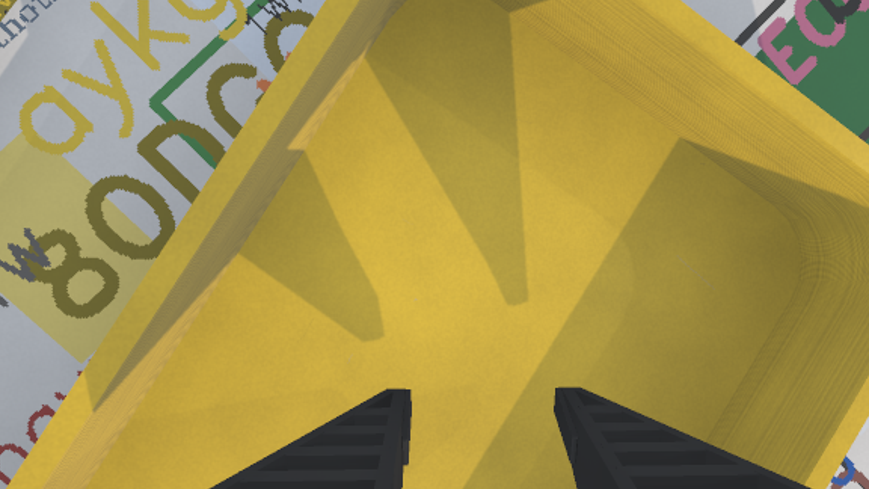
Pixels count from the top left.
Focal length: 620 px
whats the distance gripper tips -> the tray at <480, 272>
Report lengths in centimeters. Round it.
3 cm
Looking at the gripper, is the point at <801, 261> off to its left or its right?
Right
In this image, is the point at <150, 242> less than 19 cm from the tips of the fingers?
Yes
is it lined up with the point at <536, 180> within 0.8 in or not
No
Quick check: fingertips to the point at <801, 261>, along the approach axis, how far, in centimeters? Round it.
3 cm
